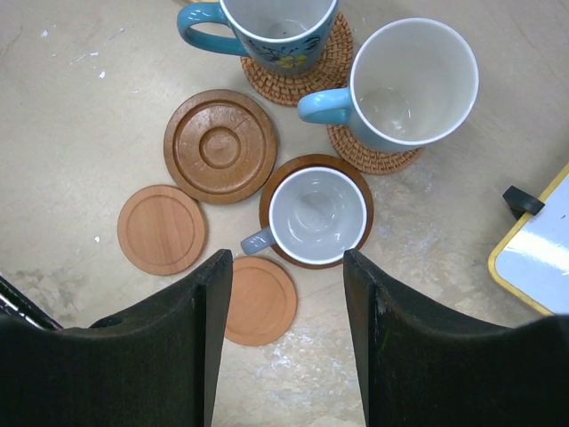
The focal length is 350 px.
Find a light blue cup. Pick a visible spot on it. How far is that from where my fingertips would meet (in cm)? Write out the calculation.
Where the fingertips would meet: at (287, 255), depth ~ 15.0 cm
Light blue cup: at (289, 44), depth ~ 23.2 cm
Ahead = object depth - fingertip depth = 23.2 - 15.0 = 8.2 cm
Right of the fingertips ~ 0.0 cm
Down from the fingertips ~ -13.1 cm
Straight-line distance = sqrt(ahead**2 + right**2 + down**2) = sqrt(8.2**2 + 0.0**2 + (-13.1)**2) = 15.5 cm
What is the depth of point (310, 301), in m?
0.347
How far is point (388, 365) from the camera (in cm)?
8.0
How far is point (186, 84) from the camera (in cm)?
34.2
